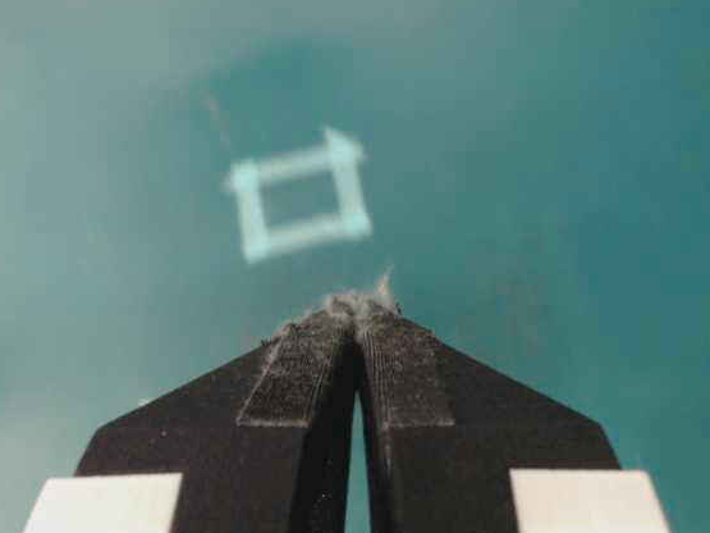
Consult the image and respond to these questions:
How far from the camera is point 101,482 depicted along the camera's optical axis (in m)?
0.080

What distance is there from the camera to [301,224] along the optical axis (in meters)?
0.363

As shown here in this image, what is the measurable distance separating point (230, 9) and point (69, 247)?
5.16 inches

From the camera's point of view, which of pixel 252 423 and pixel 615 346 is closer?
pixel 252 423

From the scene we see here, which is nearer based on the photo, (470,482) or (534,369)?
(470,482)

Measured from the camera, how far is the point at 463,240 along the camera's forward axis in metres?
0.357

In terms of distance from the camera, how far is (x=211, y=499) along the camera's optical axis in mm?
79

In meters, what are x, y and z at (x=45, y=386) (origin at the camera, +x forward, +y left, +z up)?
(0.349, 0.129, -0.050)

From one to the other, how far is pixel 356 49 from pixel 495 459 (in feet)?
1.044

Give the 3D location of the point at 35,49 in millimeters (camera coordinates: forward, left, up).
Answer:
(403, 153, 104)

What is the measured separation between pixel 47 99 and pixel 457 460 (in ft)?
1.172

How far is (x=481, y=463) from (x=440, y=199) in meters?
0.285

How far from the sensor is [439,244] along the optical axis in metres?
0.357

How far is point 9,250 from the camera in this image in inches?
14.37

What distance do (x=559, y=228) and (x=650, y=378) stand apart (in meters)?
0.073

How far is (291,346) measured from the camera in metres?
0.122

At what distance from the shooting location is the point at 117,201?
371mm

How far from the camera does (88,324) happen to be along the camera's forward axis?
35.6cm

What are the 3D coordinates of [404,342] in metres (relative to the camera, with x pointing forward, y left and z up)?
(0.123, -0.007, -0.011)

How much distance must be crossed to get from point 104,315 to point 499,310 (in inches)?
6.63

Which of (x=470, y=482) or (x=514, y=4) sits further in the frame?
(x=514, y=4)
